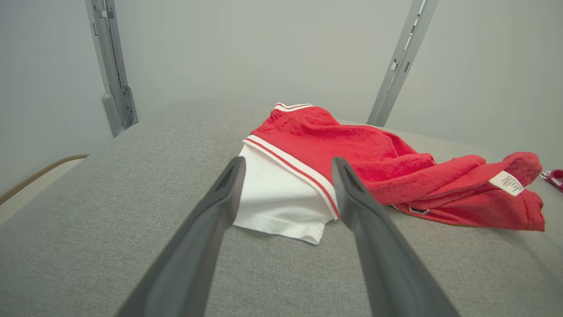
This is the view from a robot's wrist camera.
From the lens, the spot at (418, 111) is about eight hundred twenty-two millimetres away.
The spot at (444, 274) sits two hundred twenty-one millimetres from the camera.
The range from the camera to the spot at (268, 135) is two hundred seventy-four millimetres.
